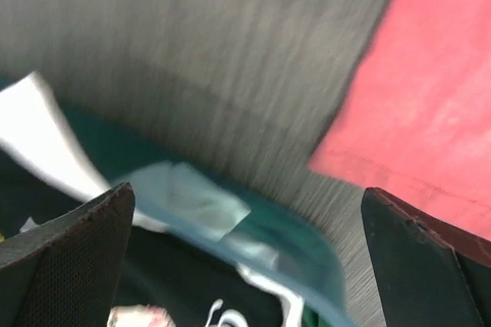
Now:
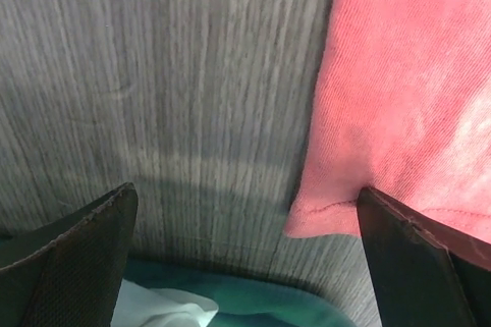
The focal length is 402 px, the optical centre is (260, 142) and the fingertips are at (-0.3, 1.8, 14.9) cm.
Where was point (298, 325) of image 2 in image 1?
[299, 246]
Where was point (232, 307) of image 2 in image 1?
[256, 216]
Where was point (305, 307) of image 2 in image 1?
[307, 235]
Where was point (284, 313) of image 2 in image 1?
[292, 233]
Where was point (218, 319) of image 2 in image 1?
[245, 221]
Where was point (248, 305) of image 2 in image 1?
[270, 219]
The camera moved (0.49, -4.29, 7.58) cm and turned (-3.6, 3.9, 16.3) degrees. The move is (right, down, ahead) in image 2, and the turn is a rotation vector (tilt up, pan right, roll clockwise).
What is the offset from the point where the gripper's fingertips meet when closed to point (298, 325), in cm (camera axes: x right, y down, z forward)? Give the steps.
In image 1: (299, 246)
Lens distortion: small
Corrected for the turn = (299, 246) rotated by (3.6, -3.9, -16.3) degrees = (295, 208)
Disparity in y = 208 - 325 = -117 px
Pixels from centre = 208 - 142 = 66 px
Depth = (focal length · move down - pixels from centre · move ahead) / disparity = (402 · (-4.29) - 66 · 7.58) / (-117) = (-1724.58 - 500.28) / (-117) = -2224.86 / (-117) = 19.0 cm
Right of the camera = (x - centre x) · depth / focal length = (298 - 260) · 19.0 / 402 = 1.8 cm
Down from the camera = (y - centre y) · depth / focal length = (325 - 142) · 19.0 / 402 = 8.6 cm
Offset = (right, down, depth) - fingertips = (1.8, 8.6, 19.0) - (-0.3, 1.8, 14.9) = (2.1, 6.8, 4.1) cm
Would closing now pinch that exact spot? no
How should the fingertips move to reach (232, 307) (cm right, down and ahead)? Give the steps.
In image 1: (256, 216)
Lens distortion: small
Corrected for the turn = (256, 216) rotated by (3.6, -3.9, -16.3) degrees = (246, 193)
Disparity in y = 193 - 307 = -114 px
Pixels from centre = 193 - 142 = 51 px
Depth = (focal length · move down - pixels from centre · move ahead) / disparity = (402 · (-4.29) - 51 · 7.58) / (-114) = (-1724.58 - 386.58) / (-114) = -2111.16 / (-114) = 18.5 cm
Right of the camera = (x - centre x) · depth / focal length = (232 - 260) · 18.5 / 402 = -1.3 cm
Down from the camera = (y - centre y) · depth / focal length = (307 - 142) · 18.5 / 402 = 7.6 cm
Offset = (right, down, depth) - fingertips = (-1.3, 7.6, 18.5) - (-0.3, 1.8, 14.9) = (-1.0, 5.8, 3.6) cm
Would closing now pinch that exact spot? no
